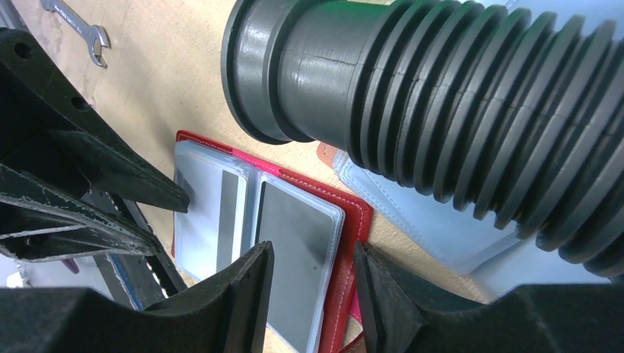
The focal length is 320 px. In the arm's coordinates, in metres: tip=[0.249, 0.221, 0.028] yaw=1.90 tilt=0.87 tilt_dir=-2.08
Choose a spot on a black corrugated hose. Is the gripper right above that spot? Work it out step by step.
Black corrugated hose: at (464, 97)
Going straight down, the gripper lands at: (326, 252)
Error right in the picture ≈ 0.073 m
Error up in the picture ≈ 0.062 m
Picture right, in the arm's axes = (cos(yaw), sin(yaw)) = (cos(1.90), sin(1.90)) = (-0.323, 0.946)
Picture up, in the arm's axes = (-sin(yaw), cos(yaw)) = (-0.946, -0.323)
Move = error right * picture right + error up * picture up = 0.073 * (-0.323, 0.946) + 0.062 * (-0.946, -0.323) = (-0.082, 0.049) m
New position = tip + move = (0.249, 0.221) + (-0.082, 0.049) = (0.167, 0.270) m
Length of the move = sqrt((-0.082)^2 + 0.049^2) = 0.096 m
Lined up (within 0.02 m)? 0.096 >= 0.02, so no
